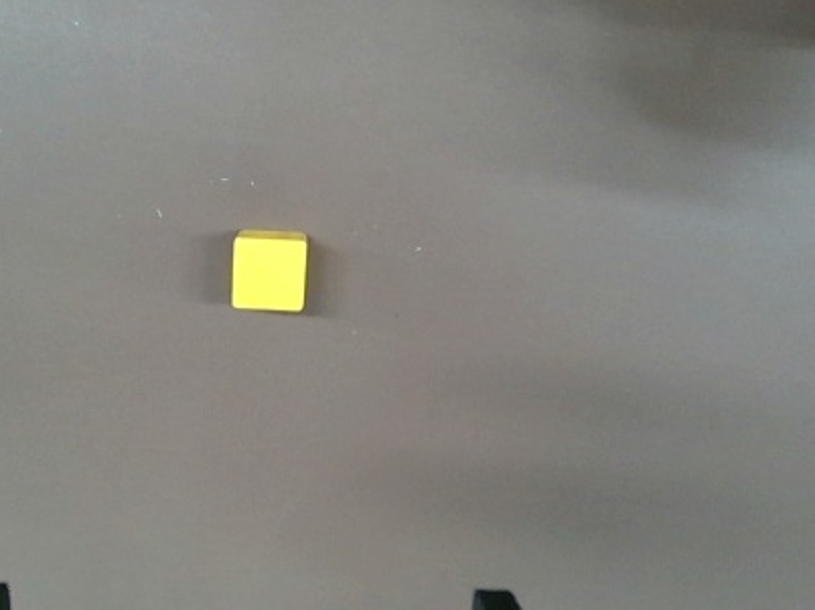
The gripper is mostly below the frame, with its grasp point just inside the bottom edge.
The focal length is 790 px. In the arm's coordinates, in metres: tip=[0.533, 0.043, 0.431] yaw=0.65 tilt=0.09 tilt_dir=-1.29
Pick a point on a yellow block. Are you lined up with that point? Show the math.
Yellow block: pixel (270, 260)
Spot straight below the gripper: (297, 298)
Gap right in the picture ~ -0.019 m
Gap up in the picture ~ 0.027 m
Picture right, in the arm's axes = (cos(yaw), sin(yaw)) = (cos(0.65), sin(0.65)) = (0.796, 0.605)
Picture up, in the arm's axes = (-sin(yaw), cos(yaw)) = (-0.605, 0.796)
Move = gap right * picture right + gap up * picture up = -0.019 * (0.796, 0.605) + 0.027 * (-0.605, 0.796) = (-0.031, 0.010) m
Target = tip + move = (0.533, 0.043) + (-0.031, 0.010) = (0.502, 0.053) m
Distance to move = sqrt((-0.031)**2 + 0.010**2) = 0.033 m
Lined up (within 0.02 m)? 0.033 >= 0.02, so no
